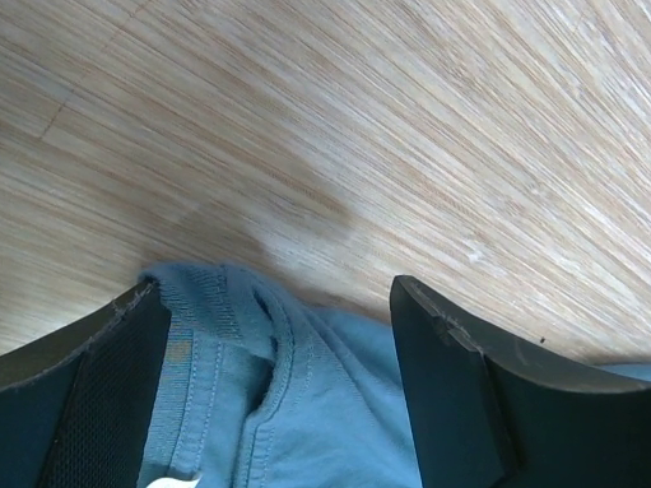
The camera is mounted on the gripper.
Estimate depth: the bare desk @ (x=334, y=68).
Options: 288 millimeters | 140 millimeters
140 millimeters

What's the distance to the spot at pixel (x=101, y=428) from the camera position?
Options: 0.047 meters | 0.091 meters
0.091 meters

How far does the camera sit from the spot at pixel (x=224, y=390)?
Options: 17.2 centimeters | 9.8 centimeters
17.2 centimeters

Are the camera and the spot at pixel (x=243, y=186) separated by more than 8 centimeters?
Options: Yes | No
Yes

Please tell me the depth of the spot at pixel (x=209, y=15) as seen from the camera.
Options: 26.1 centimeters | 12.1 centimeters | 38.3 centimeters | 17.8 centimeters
12.1 centimeters

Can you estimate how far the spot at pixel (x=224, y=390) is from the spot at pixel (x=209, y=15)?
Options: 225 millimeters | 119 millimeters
119 millimeters

